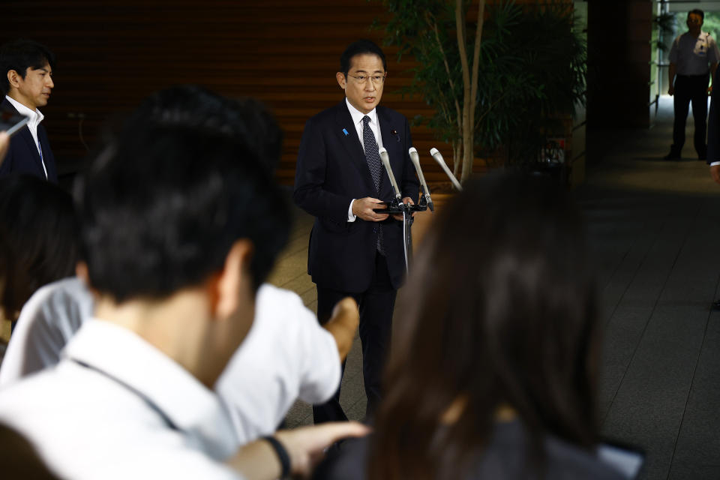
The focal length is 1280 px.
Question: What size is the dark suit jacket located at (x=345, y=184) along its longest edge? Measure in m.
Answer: 0.70 m

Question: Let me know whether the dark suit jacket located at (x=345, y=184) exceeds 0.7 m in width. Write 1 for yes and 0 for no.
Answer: 0

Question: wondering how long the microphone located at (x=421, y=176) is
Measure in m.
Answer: 0.22 m

